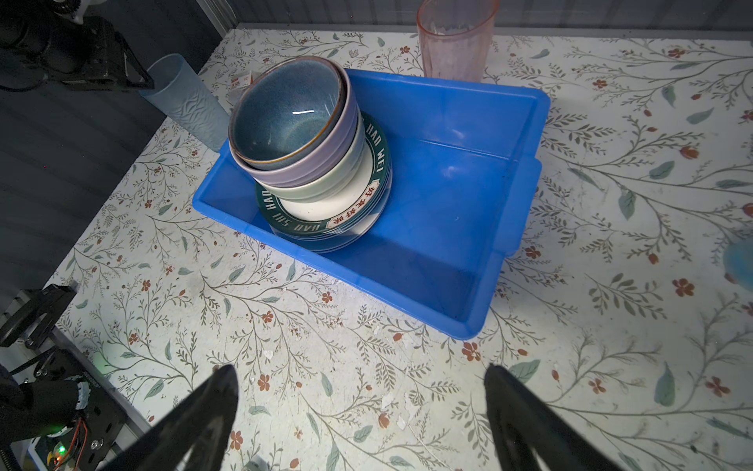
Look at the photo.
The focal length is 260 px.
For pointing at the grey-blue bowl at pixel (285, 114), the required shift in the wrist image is up.
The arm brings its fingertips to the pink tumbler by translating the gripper 9.9 cm right, 12.8 cm up and 25.9 cm forward.
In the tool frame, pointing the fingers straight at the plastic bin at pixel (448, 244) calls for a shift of 10.8 cm right and 7.4 cm down.
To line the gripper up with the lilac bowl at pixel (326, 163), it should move 3.5 cm left and 2.0 cm up.
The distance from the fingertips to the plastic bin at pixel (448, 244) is 25.5 cm.
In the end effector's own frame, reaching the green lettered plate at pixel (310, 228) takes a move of 6.3 cm left, 6.5 cm down and 24.3 cm forward.
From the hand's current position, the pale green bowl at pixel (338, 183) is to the left.
